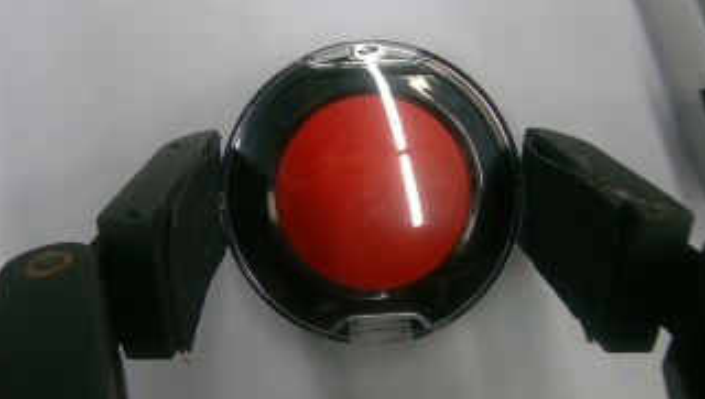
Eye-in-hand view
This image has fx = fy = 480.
The point at (133, 80) has a depth from the camera of 4.3 inches.
The distance from the camera to the point at (208, 234) is 3.2 inches.
Of the red disc at (373, 192) and the point at (82, 351), the one with the larger depth is the red disc at (373, 192).
The z-distance from the camera to the point at (633, 212) is 2.5 inches.
Measured from the camera, the point at (3, 31) is 4.3 inches away.
